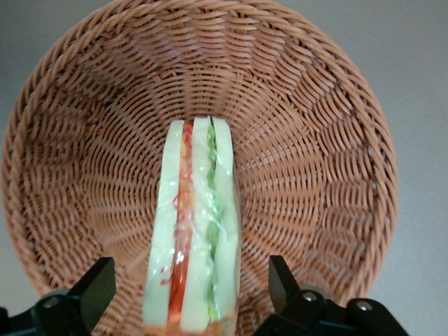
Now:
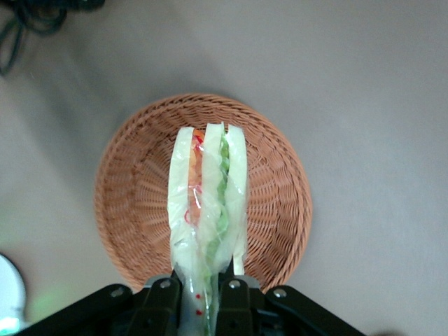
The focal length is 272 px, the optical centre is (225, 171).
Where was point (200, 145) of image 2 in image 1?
moved
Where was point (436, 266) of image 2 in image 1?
out of view
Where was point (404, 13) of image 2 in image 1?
out of view
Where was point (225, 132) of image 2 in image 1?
moved
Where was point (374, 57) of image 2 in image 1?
out of view
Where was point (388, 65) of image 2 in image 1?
out of view
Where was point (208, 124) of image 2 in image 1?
moved
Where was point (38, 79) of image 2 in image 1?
out of view
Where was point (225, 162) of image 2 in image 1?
moved
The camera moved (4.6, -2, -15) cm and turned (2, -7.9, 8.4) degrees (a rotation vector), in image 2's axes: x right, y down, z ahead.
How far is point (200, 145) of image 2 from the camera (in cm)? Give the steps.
Same point in image 1: it moved, so can't triangulate
Depth ≈ 14.2 cm
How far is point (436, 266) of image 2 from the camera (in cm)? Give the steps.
Same point in image 1: out of view, so can't triangulate
Depth ≈ 34.3 cm
